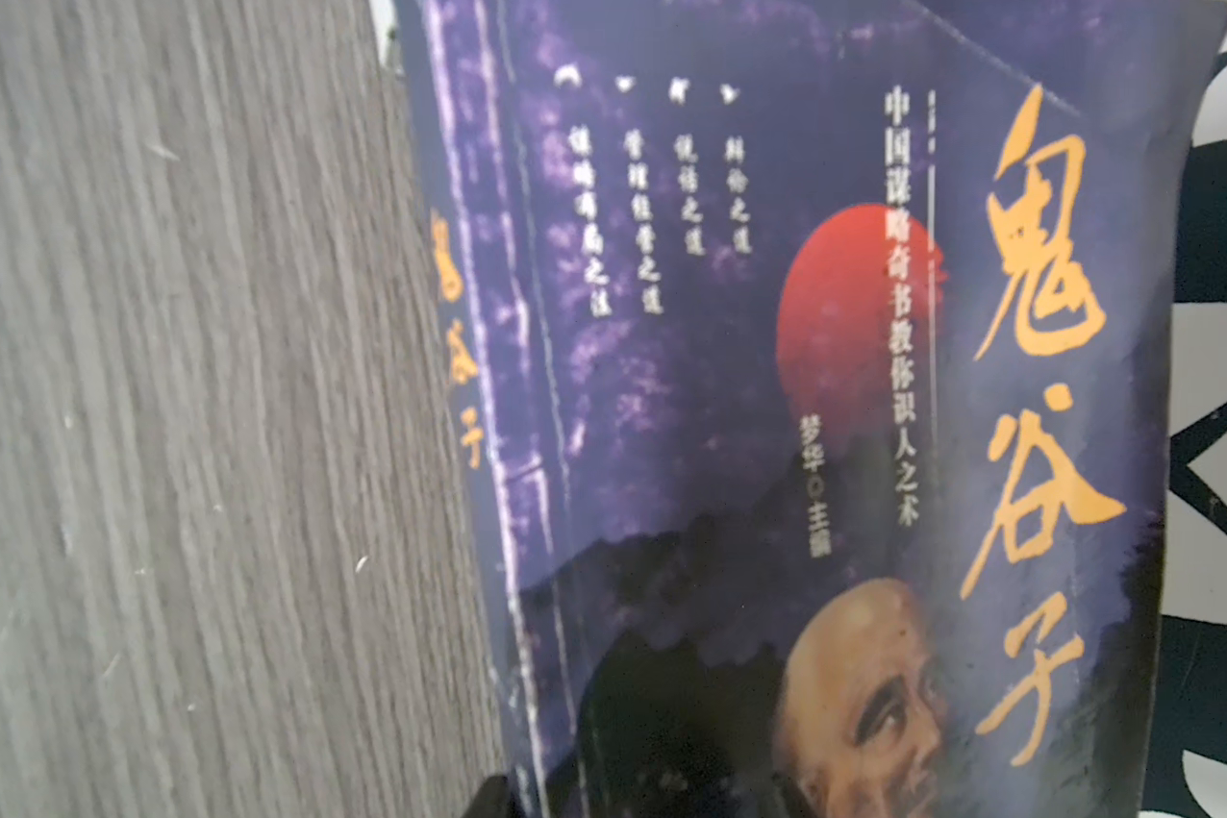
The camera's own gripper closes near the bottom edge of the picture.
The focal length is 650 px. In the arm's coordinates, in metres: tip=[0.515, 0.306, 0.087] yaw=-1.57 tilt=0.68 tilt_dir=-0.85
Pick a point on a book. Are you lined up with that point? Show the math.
Book: at (801, 184)
Where the gripper would land if it went straight down: (646, 807)
Offset right in the picture ≈ 0.022 m
Offset up in the picture ≈ 0.085 m
Picture right, in the arm's axes = (cos(yaw), sin(yaw)) = (cos(-1.57), sin(-1.57)) = (0.001, -1.000)
Picture up, in the arm's axes = (-sin(yaw), cos(yaw)) = (1.000, 0.001)
Move = offset right × picture right + offset up × picture up = 0.022 × (0.001, -1.000) + 0.085 × (1.000, 0.001) = (0.085, -0.022) m
New position = tip + move = (0.515, 0.306) + (0.085, -0.022) = (0.600, 0.284) m
Length of the move = √(0.085² + (-0.022)²) = 0.088 m
Lined up (within 0.02 m)? 0.088 ≥ 0.02, so no
